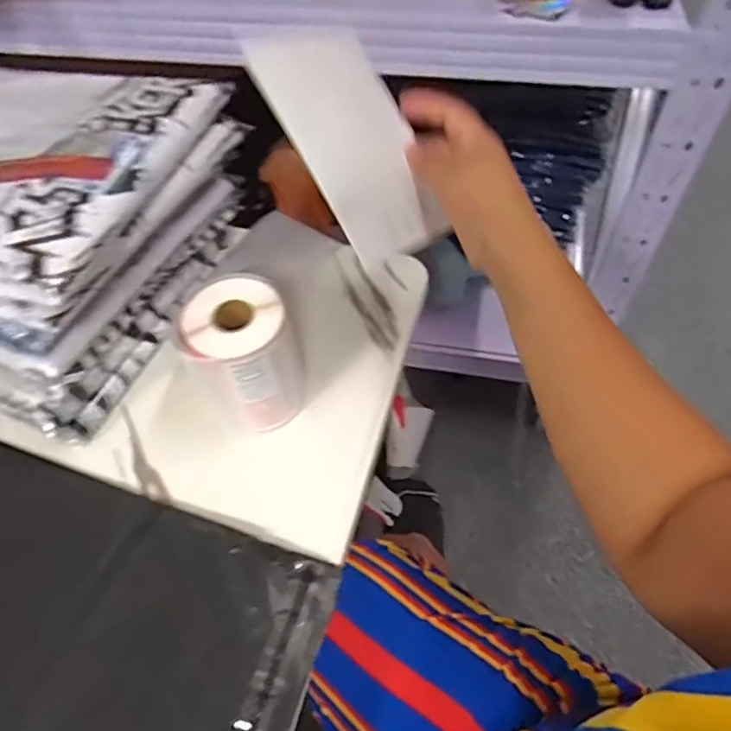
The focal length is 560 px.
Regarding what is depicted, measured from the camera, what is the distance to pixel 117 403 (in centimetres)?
44.8

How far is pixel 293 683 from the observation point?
1.102 ft

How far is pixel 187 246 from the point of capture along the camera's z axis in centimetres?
46.7

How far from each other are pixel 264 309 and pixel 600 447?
22.7 centimetres

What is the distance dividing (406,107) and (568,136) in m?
0.503

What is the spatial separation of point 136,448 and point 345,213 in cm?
24.8

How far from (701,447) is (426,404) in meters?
0.699

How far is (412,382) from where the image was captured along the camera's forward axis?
3.328 feet

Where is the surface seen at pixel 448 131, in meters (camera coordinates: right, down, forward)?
(0.055, -0.154, 0.370)

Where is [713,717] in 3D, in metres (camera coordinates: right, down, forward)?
(0.121, 0.122, 0.195)

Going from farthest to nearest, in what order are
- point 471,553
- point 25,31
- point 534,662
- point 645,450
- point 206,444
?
point 471,553, point 25,31, point 206,444, point 534,662, point 645,450

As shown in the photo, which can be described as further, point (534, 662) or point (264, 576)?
point (534, 662)

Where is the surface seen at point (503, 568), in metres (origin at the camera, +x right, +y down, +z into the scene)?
(0.208, 0.308, 0.850)

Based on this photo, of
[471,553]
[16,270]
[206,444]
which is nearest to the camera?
[16,270]

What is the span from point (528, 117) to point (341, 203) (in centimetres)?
58.8

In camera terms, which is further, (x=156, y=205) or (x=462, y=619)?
(x=462, y=619)

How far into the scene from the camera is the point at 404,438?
92.8 centimetres

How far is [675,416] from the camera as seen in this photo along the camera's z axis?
0.326 metres

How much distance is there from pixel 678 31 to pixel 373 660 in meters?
0.542

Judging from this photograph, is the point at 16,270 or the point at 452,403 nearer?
the point at 16,270

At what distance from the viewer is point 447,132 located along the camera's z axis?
0.372 m

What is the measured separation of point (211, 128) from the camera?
418 mm

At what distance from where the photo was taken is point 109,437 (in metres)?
0.438
